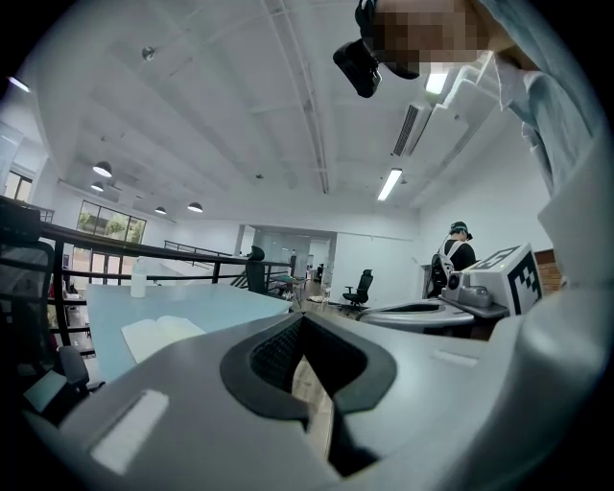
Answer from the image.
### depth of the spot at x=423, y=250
344 cm.

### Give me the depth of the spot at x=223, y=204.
504 cm.

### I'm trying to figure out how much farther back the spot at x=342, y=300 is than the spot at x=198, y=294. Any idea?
300 cm.

